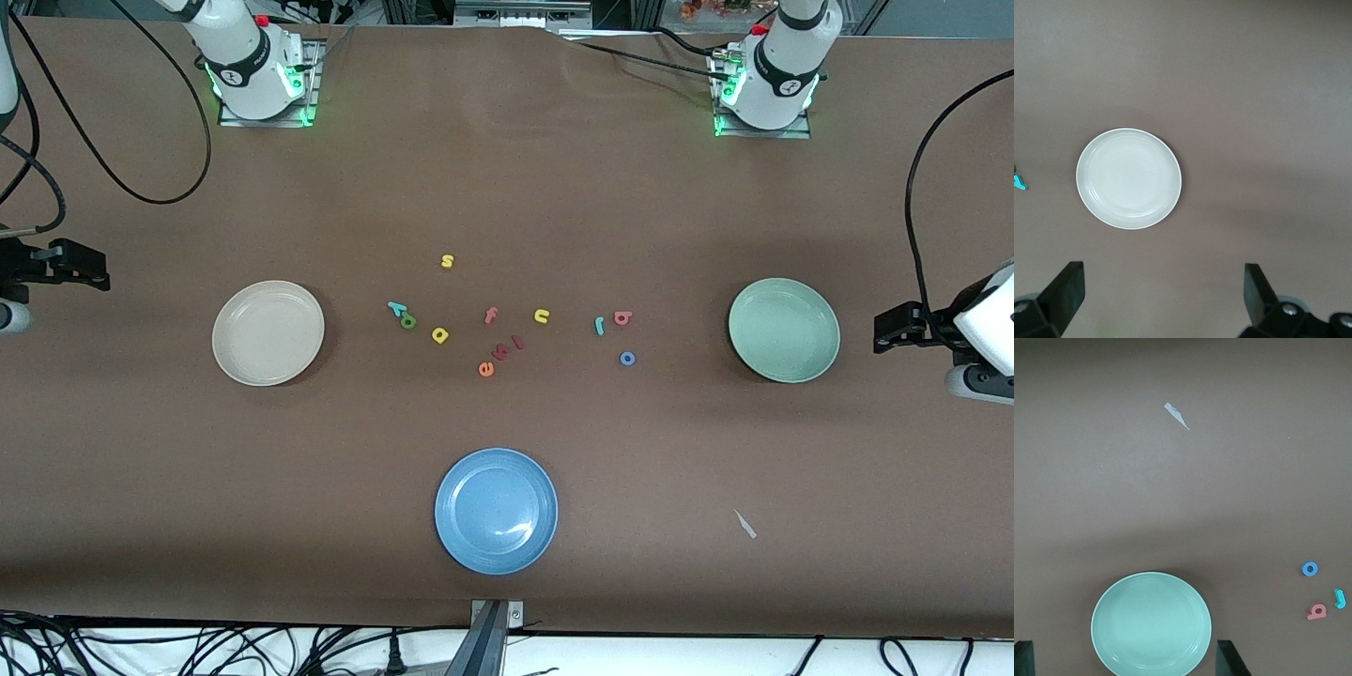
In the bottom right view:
### How far must you still advance to be level with the green plate at pixel (1152, 627)? No need to be exact.
35 centimetres

### What lateral correction lines the TCP up with the green plate at pixel (1152, 627)? No need to be exact.
2 centimetres to the right

